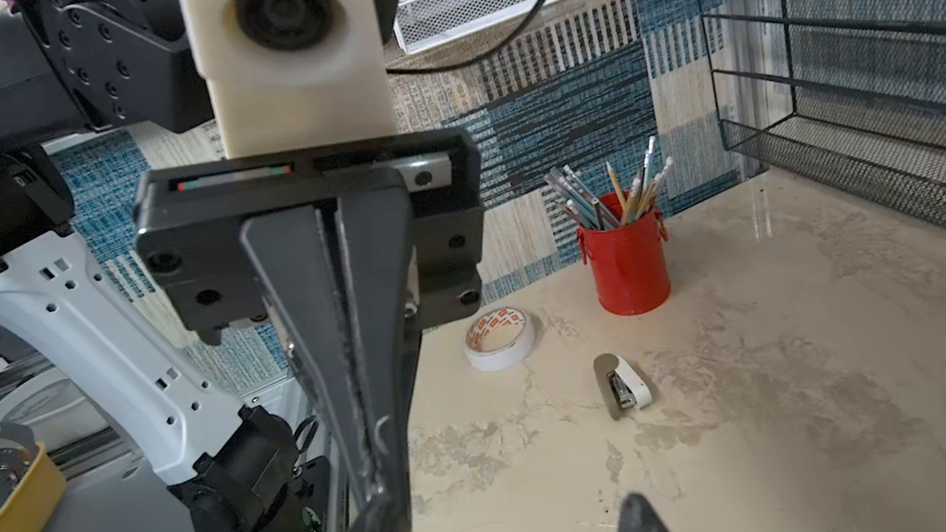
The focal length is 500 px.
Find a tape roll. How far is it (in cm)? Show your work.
Pixel: (500, 335)
Edge pixels: (465, 350), (533, 327)
Size in the image = √((533 - 465)² + (350 - 327)²) = 72 px
Physical size ≈ 9.0 cm
Distance from the camera = focal length · physical size / size in the image = 500 · 9.0 / 72 = 62.5 cm
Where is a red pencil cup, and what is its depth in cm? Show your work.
Pixel: (623, 252)
Edge pixels: (594, 274), (663, 256)
Size in the image = √((663 - 594)² + (274 - 256)²) = 71 px
Physical size ≈ 8.3 cm
Distance from the camera = focal length · physical size / size in the image = 500 · 8.3 / 71 = 58.5 cm
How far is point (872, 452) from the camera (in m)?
0.39
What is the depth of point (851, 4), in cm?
58.4
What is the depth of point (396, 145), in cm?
16.7
